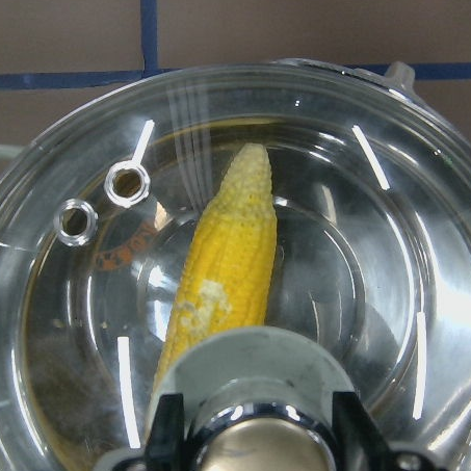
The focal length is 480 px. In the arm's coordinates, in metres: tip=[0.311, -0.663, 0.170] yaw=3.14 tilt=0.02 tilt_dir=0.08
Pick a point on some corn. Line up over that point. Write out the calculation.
Corn: at (225, 283)
Spot straight below the gripper: (257, 418)
Gap right in the picture ≈ -0.011 m
Gap up in the picture ≈ 0.031 m
Picture right, in the arm's axes = (cos(yaw), sin(yaw)) = (cos(3.14), sin(3.14)) = (-1.000, 0.002)
Picture up, in the arm's axes = (-sin(yaw), cos(yaw)) = (-0.002, -1.000)
Move = gap right × picture right + gap up × picture up = -0.011 × (-1.000, 0.002) + 0.031 × (-0.002, -1.000) = (0.011, -0.031) m
Target = tip + move = (0.311, -0.663) + (0.011, -0.031) = (0.322, -0.694) m
Distance to move = √(0.011² + (-0.031)²) = 0.033 m
Lined up already (within 0.02 m)? 0.033 ≥ 0.02, so no
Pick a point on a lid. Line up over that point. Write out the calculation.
Lid: at (410, 265)
Spot straight below the gripper: (257, 418)
Gap right in the picture ≈ 0.085 m
Gap up in the picture ≈ 0.033 m
Picture right, in the arm's axes = (cos(yaw), sin(yaw)) = (cos(3.14), sin(3.14)) = (-1.000, 0.002)
Picture up, in the arm's axes = (-sin(yaw), cos(yaw)) = (-0.002, -1.000)
Move = gap right × picture right + gap up × picture up = 0.085 × (-1.000, 0.002) + 0.033 × (-0.002, -1.000) = (-0.085, -0.033) m
Target = tip + move = (0.311, -0.663) + (-0.085, -0.033) = (0.226, -0.696) m
Distance to move = √((-0.085)² + (-0.033)²) = 0.091 m
Lined up already (within 0.02 m)? 0.091 ≥ 0.02, so no
